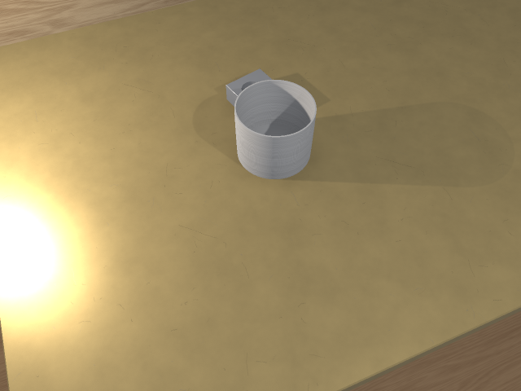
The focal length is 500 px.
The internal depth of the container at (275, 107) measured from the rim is 4.2 inches.
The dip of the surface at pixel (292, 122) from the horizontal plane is 89 deg.
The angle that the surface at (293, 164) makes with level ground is 89 deg.
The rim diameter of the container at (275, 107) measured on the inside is 5.3 inches.
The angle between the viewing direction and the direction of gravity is 37 deg.
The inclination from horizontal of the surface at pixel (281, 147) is 90 deg.
